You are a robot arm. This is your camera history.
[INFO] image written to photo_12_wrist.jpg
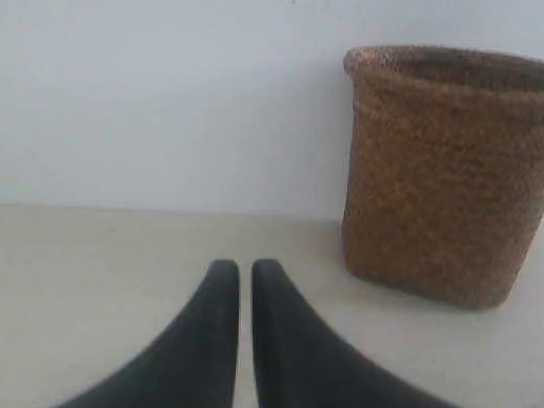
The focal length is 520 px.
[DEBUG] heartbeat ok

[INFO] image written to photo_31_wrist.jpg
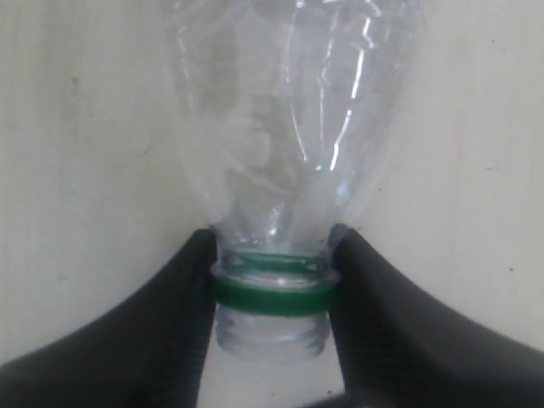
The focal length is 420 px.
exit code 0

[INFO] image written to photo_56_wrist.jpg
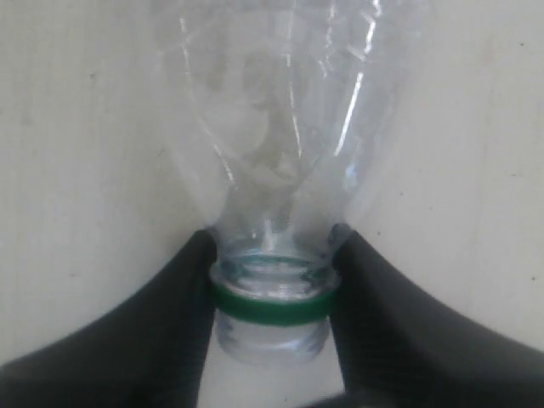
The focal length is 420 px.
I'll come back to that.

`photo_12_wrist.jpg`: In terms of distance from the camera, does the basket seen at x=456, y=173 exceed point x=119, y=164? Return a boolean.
false
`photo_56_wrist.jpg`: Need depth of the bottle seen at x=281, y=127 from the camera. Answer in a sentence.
The bottle seen at x=281, y=127 sits about 5.3 inches away.
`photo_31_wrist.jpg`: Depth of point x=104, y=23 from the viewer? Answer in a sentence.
The depth is 5.2 inches.
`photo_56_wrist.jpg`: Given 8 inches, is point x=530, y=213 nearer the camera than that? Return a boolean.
true
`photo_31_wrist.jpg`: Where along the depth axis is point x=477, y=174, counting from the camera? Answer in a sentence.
It's about 5.4 inches away.
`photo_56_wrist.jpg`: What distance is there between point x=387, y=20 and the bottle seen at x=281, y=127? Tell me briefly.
Looks like 1.9 inches.
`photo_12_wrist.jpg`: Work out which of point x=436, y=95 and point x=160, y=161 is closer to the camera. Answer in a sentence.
Point x=436, y=95 is nearer the lens.
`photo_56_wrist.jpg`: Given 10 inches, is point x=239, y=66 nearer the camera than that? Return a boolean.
true
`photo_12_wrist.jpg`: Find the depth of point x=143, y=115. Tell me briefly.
Maybe 25.0 inches.
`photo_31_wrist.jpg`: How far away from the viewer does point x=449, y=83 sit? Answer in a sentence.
The depth is 5.3 inches.
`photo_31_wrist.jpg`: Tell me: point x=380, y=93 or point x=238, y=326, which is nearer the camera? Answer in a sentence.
Point x=238, y=326 is closer to the camera.
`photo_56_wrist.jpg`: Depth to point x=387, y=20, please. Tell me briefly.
Close to 5.2 inches.
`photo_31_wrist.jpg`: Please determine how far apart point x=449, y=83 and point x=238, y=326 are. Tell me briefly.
Best guess: 3.9 inches.
